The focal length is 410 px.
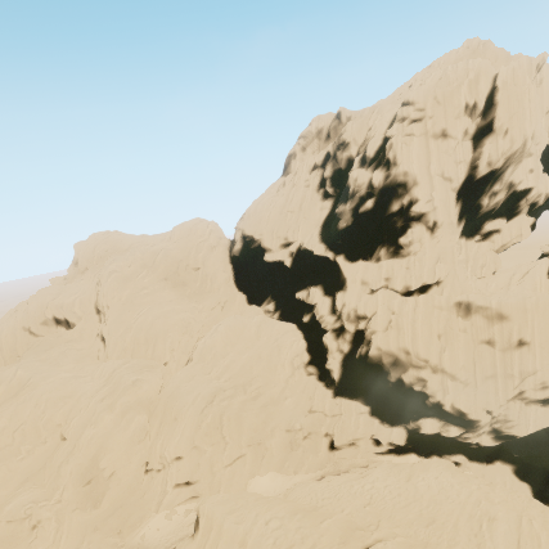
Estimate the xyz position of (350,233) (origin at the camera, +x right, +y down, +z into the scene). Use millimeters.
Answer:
(8841, -4763, 47896)

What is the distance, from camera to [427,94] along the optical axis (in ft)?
134

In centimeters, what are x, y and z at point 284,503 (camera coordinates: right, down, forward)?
(62, 1368, 2455)

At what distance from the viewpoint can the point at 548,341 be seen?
38394 mm

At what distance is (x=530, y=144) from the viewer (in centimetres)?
4381

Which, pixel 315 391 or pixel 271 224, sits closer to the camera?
pixel 315 391

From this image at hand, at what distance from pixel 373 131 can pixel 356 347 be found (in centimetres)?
2511

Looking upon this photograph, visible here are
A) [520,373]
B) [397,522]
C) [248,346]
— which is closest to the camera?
[397,522]

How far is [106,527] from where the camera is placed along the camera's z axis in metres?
37.3

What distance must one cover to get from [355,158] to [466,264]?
18.0 m

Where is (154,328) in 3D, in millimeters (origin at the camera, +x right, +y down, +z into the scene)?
(-15269, 6930, 52560)

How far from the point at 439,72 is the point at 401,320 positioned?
90.5ft

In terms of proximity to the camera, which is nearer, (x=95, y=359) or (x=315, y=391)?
(x=315, y=391)

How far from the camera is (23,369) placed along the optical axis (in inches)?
1901

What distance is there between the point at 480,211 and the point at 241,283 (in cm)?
3575

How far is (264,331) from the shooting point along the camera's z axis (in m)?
53.8

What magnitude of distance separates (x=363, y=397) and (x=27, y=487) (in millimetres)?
33892

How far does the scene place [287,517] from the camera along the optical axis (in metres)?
22.7

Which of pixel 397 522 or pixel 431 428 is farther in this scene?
pixel 431 428

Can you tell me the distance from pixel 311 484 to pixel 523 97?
1615 inches

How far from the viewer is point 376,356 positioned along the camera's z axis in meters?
41.4

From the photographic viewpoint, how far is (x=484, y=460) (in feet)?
140

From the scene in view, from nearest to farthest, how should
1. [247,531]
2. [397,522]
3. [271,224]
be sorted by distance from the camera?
[247,531]
[397,522]
[271,224]
